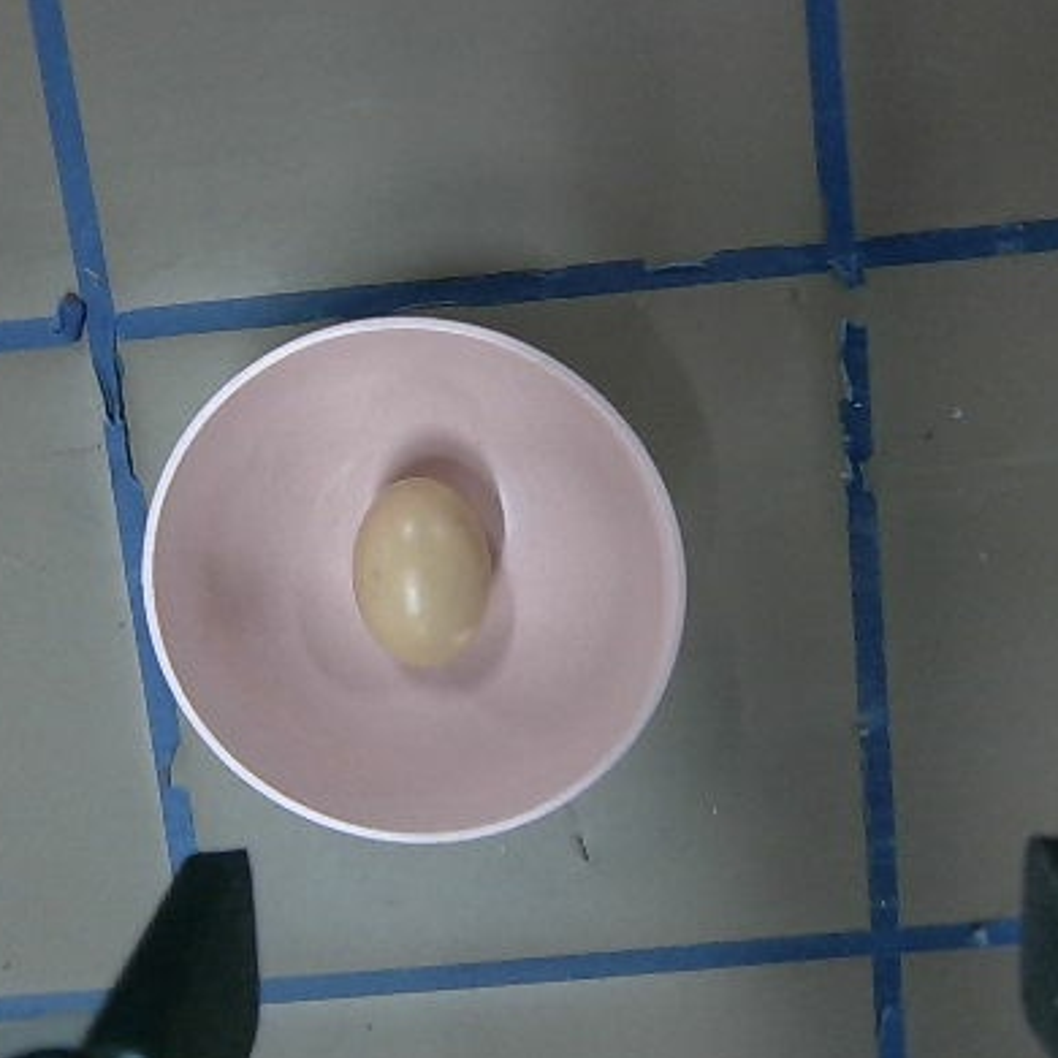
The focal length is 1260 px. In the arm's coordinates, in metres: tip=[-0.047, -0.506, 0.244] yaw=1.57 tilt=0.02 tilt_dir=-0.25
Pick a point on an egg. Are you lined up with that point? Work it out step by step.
Egg: at (424, 560)
Where the gripper would land: (580, 513)
Offset right in the picture ~ -0.048 m
Offset up in the picture ~ -0.010 m
Picture right, in the arm's axes = (cos(yaw), sin(yaw)) = (cos(1.57), sin(1.57)) = (0.001, 1.000)
Picture up, in the arm's axes = (-sin(yaw), cos(yaw)) = (-1.000, 0.001)
Move = offset right * picture right + offset up * picture up = -0.048 * (0.001, 1.000) + (-0.010) * (-1.000, 0.001) = (0.010, -0.048) m
Goal = tip + move = (-0.047, -0.506) + (0.010, -0.048) = (-0.037, -0.554) m
Distance to move = sqrt(0.010**2 + (-0.048)**2) = 0.049 m
Lined up (within 0.02 m)? 0.049 >= 0.02, so no
